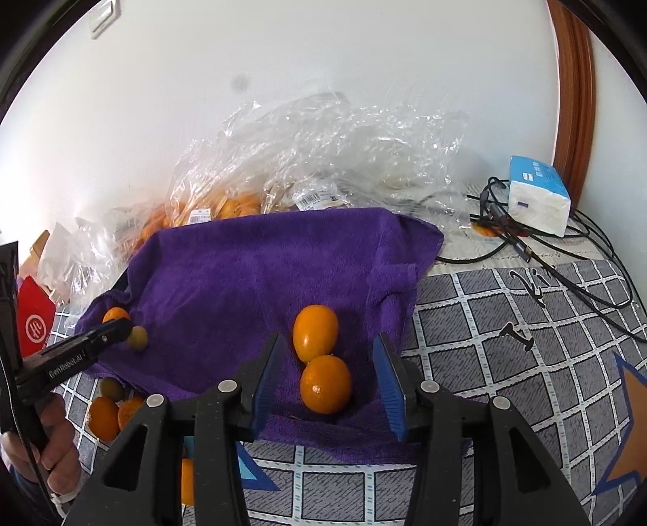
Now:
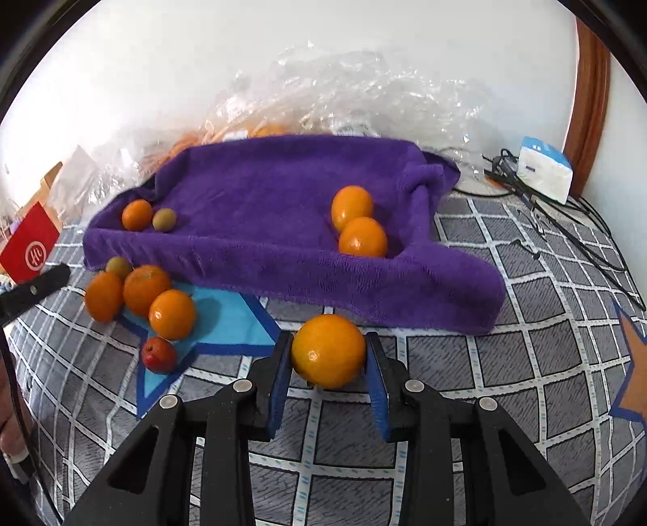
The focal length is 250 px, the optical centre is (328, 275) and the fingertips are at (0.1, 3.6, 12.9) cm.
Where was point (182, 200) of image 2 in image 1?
[155, 301]
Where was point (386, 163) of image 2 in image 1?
[356, 243]
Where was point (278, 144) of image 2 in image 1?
[241, 227]
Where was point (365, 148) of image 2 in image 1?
[333, 224]
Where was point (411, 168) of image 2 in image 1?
[381, 268]
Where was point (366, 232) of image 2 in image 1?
[329, 375]
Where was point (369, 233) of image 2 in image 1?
[332, 375]
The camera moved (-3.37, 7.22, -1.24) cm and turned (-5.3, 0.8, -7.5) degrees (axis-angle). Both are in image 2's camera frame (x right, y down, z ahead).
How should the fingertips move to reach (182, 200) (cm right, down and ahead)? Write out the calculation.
Same point in image 1: (155, 301)
Lens distortion: too large to triangulate
Estimated depth ≈ 25.2 cm
Right of the camera ≈ -17.5 cm
Down from the camera ≈ -8.9 cm
From the fingertips = (right, down, depth) - fingertips = (-17.5, -8.9, 25.2) - (0.1, 3.6, 12.9) = (-17.6, -12.5, 12.3) cm
Between the fingers? no
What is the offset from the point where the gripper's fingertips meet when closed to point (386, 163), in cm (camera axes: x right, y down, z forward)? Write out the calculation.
Same point in image 1: (356, 243)
Lens distortion: too large to triangulate
Estimated depth ≈ 25.2 cm
Right of the camera ≈ 6.5 cm
Down from the camera ≈ -12.4 cm
From the fingertips = (right, down, depth) - fingertips = (6.5, -12.4, 25.2) - (0.1, 3.6, 12.9) = (6.4, -16.0, 12.3) cm
Between the fingers? no
